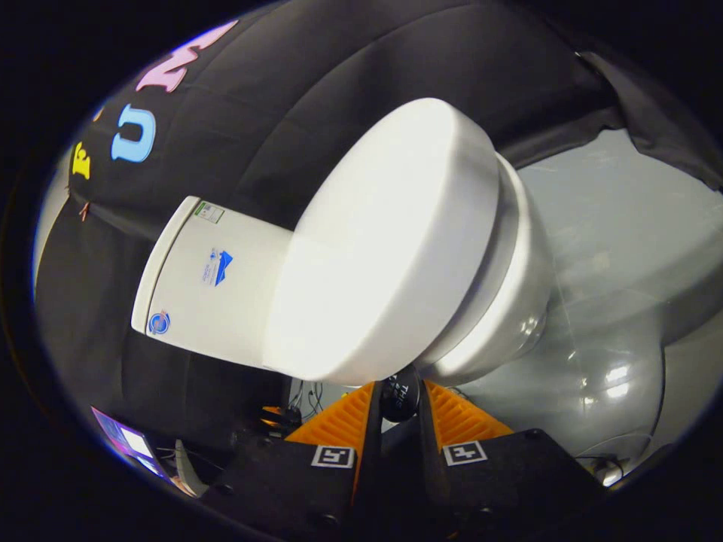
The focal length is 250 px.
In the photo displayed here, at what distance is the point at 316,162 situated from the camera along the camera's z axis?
2.062 ft

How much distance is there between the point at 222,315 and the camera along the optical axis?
1.327 feet

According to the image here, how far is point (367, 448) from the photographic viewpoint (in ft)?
0.226

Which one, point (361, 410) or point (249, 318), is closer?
point (361, 410)

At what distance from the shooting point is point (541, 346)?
0.322 m

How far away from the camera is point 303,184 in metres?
0.707

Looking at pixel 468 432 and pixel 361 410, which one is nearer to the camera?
pixel 468 432

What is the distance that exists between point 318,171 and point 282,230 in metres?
0.264

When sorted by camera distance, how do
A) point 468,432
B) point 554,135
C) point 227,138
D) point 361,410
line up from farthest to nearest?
point 227,138
point 554,135
point 361,410
point 468,432

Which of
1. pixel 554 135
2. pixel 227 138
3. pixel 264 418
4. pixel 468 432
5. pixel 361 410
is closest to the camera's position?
pixel 468 432

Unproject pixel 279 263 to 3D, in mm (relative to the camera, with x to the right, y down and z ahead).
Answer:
(-173, -18, 500)

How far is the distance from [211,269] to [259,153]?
0.419m

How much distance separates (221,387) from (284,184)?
3.521 feet

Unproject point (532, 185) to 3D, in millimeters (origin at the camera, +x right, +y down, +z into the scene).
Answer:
(390, -240, 447)

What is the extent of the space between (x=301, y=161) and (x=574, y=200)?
68.8cm

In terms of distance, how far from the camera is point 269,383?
1.124 metres

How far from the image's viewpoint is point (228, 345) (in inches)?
15.45

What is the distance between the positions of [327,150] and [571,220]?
61.0 cm

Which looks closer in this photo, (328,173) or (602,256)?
(602,256)

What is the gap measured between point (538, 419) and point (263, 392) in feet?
4.072

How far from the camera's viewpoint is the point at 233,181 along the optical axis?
694 millimetres

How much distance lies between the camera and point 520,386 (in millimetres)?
321

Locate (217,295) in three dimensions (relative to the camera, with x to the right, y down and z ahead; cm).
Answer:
(-27.7, 4.9, 41.1)
